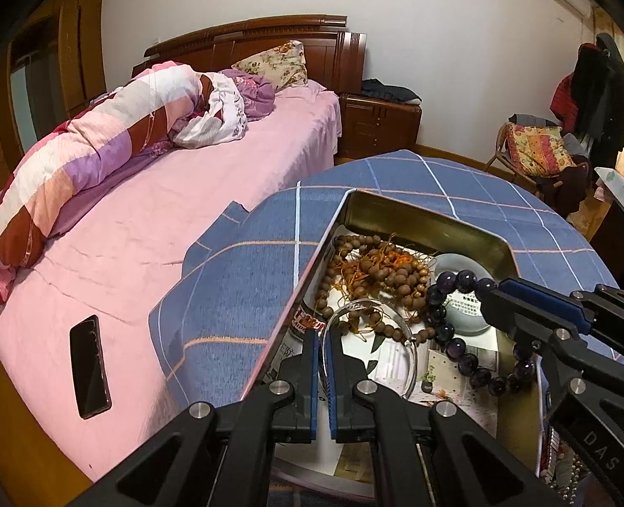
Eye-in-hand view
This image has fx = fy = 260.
### Give a pixel on a tin, and its distance along the optical axis in cm.
<404, 210>, 20.1 cm

### Locate a pink bed and estimate the distance from the camera (cm).
<191, 191>, 55.9 cm

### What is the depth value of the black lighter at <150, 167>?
This image doesn't seem to have a black lighter in it.

